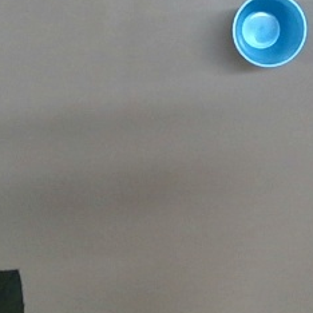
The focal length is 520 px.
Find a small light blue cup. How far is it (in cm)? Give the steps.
Location: (269, 34)
Opposite edges: (243, 56), (296, 3)
Apparent size = sqrt((296 - 243)**2 + (56 - 3)**2) = 75 px
Real size ~ 8.8 cm
Distance from the camera = focal length * real size / apparent size = 520 * 8.8 / 75 = 61.0 cm
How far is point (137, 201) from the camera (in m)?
0.686
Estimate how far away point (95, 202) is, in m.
0.688
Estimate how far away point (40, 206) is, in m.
0.691
